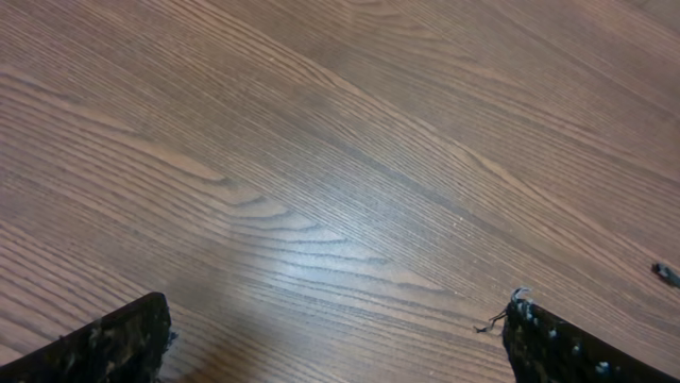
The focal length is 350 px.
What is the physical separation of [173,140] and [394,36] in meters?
0.28

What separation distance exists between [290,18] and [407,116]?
0.17 metres

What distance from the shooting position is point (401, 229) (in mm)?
367

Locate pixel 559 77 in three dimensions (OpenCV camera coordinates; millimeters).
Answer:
(297, -157, 466)

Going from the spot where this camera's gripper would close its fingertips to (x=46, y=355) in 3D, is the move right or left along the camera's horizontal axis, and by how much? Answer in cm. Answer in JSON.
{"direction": "left", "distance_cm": 5.1}

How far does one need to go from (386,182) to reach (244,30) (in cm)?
22.7

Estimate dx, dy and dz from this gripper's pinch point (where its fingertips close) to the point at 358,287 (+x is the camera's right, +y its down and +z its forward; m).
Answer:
(0.018, 0.061, 0.249)

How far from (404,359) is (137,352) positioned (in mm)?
308

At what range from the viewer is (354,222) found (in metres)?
0.36

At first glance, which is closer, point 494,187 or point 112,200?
point 112,200

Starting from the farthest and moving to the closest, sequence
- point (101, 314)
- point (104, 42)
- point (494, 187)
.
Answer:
point (494, 187), point (104, 42), point (101, 314)

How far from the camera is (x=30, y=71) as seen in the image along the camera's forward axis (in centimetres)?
31.9

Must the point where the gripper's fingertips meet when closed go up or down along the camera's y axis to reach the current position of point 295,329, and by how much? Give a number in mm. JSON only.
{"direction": "down", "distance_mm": 95}

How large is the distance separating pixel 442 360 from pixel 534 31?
444 mm

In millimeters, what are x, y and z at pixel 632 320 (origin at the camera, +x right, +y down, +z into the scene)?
(349, 154, 409)

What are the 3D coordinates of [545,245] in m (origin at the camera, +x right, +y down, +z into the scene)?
(0.241, 0.062, 0.403)

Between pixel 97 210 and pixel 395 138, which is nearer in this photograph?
pixel 97 210

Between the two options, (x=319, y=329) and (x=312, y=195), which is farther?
(x=312, y=195)

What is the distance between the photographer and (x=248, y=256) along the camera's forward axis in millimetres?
327

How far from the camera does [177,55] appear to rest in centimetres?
35.3

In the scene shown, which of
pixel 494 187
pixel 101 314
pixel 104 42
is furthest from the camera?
pixel 494 187

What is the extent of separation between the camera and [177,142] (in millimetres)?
335

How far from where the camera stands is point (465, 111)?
1.371ft

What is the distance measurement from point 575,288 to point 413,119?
274mm

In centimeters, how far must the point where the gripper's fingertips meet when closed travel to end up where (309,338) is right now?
25.3

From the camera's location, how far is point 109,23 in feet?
1.13

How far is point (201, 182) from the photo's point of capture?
1.089 feet
